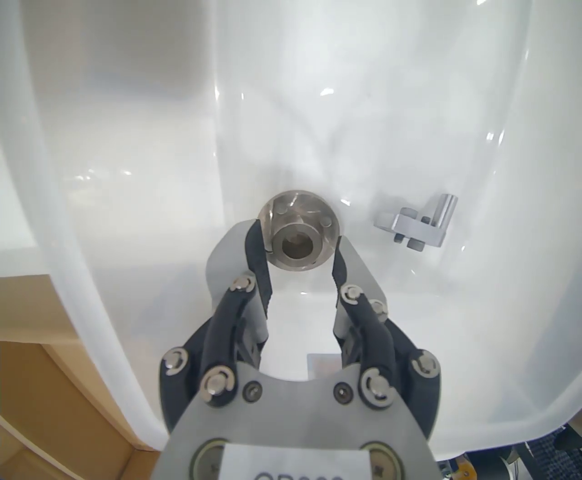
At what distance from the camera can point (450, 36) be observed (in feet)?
0.33

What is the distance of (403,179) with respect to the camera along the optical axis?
0.13 meters

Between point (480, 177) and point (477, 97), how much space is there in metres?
0.05

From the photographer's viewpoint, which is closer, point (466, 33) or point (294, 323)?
point (466, 33)

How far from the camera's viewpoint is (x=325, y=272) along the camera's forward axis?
0.528 ft

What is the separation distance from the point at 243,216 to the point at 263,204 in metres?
0.02

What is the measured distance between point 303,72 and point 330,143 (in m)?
0.04

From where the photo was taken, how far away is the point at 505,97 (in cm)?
11.2

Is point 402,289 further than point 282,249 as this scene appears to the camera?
Yes

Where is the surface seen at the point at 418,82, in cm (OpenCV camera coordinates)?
(7.0, -8.6, 11.1)

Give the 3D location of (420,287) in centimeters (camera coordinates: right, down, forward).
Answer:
(10.3, 3.5, 16.7)

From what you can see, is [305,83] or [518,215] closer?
[305,83]

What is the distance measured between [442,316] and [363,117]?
0.17m

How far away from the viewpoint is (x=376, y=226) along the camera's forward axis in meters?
0.14

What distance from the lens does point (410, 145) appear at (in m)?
0.12

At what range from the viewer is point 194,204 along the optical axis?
139 millimetres

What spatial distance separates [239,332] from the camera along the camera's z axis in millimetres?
79

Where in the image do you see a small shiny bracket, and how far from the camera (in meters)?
[419, 222], 0.126 meters
